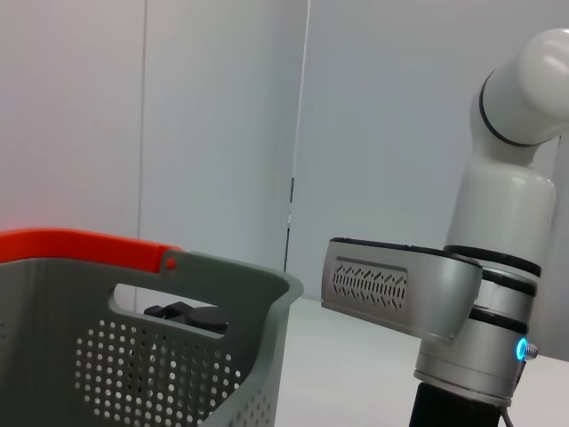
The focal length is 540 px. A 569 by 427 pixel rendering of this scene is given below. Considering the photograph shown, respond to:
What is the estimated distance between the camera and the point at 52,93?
18.08 inches

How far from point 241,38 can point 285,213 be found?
305 millimetres

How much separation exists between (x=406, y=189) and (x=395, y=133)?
86mm

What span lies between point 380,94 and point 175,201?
0.377 metres

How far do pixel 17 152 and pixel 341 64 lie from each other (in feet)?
1.772

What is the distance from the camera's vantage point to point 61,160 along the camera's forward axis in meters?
0.477

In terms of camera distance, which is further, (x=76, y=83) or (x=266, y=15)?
(x=266, y=15)

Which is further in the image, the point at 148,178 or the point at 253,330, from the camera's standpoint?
the point at 148,178

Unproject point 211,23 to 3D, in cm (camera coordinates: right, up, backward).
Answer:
(-7.9, 22.9, -64.4)

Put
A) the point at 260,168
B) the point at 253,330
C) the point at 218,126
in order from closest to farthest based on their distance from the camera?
the point at 253,330 → the point at 218,126 → the point at 260,168

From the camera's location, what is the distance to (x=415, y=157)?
821 mm

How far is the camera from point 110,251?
446 millimetres

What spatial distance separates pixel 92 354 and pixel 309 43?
592 mm

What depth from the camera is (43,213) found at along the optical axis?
467 mm

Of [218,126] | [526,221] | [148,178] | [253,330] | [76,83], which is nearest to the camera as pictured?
[526,221]

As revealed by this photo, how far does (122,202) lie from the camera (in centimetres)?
55.2

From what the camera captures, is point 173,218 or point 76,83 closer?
point 76,83

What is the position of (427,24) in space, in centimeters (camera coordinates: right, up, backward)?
(21.4, 27.7, -78.6)

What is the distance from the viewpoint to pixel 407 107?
814 millimetres

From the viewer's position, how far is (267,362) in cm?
31.2

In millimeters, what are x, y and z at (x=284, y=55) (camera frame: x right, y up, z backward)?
(9, 245, -824)

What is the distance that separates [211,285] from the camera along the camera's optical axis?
0.414 m

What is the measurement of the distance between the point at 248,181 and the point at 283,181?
11.3 cm
